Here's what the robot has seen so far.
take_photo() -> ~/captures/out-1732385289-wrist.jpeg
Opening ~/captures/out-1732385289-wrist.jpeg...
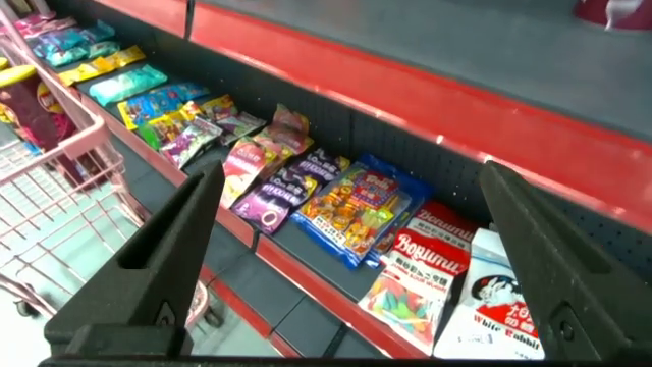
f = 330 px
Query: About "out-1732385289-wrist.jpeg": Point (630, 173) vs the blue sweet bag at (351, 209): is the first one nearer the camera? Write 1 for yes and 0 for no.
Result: 1
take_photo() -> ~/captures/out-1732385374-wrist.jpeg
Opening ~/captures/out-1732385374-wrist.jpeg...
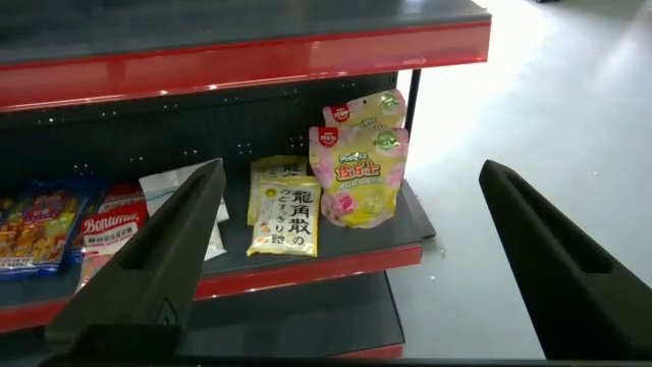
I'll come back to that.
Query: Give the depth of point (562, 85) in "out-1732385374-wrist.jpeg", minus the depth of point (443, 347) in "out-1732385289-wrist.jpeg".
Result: 142.5 cm
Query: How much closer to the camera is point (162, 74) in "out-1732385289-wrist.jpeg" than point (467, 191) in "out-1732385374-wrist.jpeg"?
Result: 32.6 cm
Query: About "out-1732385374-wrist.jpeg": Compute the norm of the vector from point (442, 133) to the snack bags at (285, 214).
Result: approximately 121.7 cm
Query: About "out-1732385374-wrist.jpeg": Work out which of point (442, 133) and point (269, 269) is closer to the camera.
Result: point (269, 269)
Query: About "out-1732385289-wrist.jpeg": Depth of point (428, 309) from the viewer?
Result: approximately 51.6 cm
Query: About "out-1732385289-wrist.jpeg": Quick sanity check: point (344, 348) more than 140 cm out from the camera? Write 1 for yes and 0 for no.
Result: 0
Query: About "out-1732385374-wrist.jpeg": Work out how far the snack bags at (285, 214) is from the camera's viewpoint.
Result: approximately 67.4 cm
